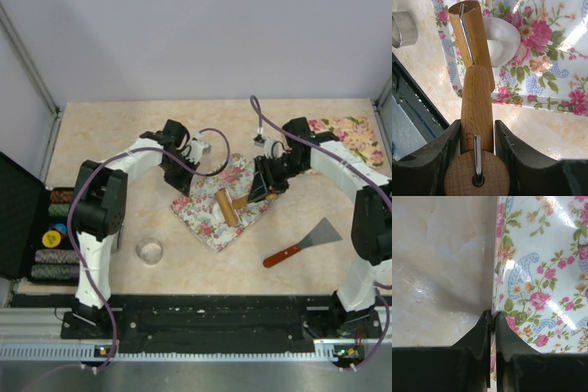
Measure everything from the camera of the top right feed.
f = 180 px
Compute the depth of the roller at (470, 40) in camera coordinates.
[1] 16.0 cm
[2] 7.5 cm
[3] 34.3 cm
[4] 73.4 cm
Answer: 1
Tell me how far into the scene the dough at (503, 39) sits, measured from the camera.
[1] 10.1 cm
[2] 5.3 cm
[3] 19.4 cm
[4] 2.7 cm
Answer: 3
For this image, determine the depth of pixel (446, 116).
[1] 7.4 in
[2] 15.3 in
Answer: 2
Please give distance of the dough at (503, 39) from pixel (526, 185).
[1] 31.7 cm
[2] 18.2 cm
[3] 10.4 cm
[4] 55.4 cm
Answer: 2
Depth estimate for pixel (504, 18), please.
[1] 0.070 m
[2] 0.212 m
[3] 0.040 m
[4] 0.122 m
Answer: 2
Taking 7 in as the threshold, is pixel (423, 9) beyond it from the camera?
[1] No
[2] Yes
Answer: 2
